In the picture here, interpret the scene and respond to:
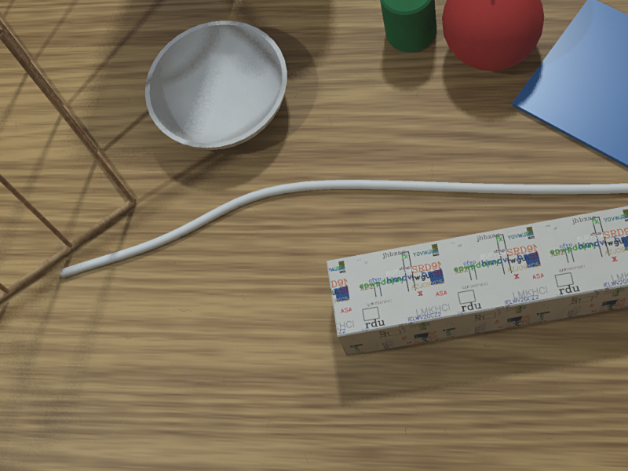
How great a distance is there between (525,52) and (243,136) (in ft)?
0.584

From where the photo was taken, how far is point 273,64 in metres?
0.651

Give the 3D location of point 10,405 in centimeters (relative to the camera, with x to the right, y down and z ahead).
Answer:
(-18.2, 10.2, 60.8)

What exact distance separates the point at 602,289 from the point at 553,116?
131 millimetres

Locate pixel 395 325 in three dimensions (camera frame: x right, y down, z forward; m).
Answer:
(0.044, 0.049, 0.547)

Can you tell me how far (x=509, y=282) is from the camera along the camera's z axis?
0.546m

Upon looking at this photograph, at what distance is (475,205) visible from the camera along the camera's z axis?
0.609 metres

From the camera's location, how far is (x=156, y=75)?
65.4 centimetres

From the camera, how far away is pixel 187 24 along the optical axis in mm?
692

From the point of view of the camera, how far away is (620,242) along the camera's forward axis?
54.5 cm

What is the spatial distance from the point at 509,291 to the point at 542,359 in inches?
2.04

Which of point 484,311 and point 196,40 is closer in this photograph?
point 484,311

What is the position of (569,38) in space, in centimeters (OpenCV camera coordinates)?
(16.1, -12.4, 63.8)

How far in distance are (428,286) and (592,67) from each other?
18.8 centimetres

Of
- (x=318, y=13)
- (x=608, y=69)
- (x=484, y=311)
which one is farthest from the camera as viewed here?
(x=318, y=13)

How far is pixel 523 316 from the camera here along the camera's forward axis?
562 millimetres

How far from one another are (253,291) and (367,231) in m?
0.078

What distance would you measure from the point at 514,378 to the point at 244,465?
0.160 meters

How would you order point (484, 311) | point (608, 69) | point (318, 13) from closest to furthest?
point (484, 311)
point (608, 69)
point (318, 13)

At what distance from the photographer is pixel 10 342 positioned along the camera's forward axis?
2.046 ft

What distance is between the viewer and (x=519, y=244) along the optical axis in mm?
553

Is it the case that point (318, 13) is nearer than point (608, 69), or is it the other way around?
point (608, 69)
